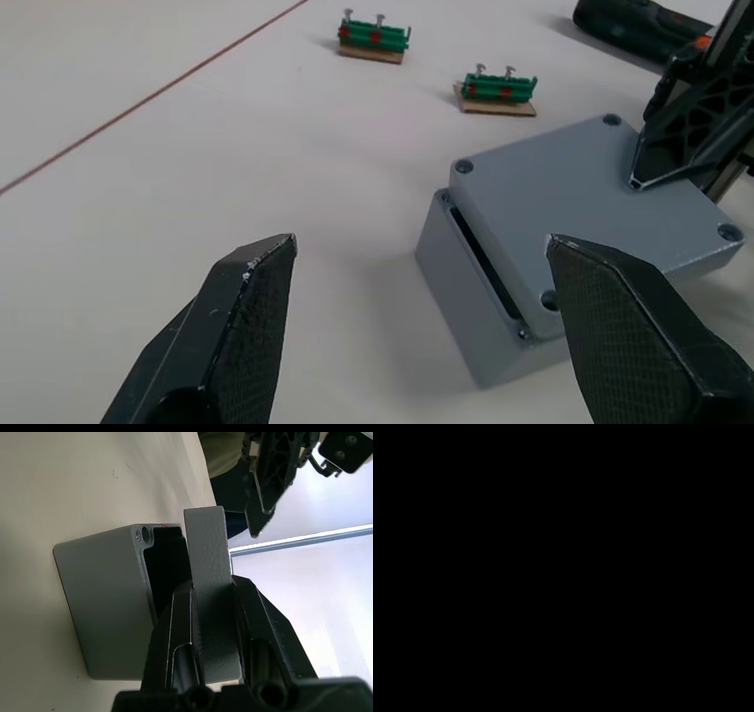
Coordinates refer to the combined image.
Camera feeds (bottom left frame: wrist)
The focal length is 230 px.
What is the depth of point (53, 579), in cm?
10.9
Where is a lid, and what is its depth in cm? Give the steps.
Pixel: (210, 607)
Edge pixels: (201, 508), (219, 681)
Size in the image = √((219 − 201)² + (681 − 508)²) = 174 px
Real size ≈ 7.1 cm
Distance from the camera = focal length × real size ÷ size in the image = 230 × 7.1 ÷ 174 = 9.4 cm
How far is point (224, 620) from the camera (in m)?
0.092
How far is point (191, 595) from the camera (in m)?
0.086
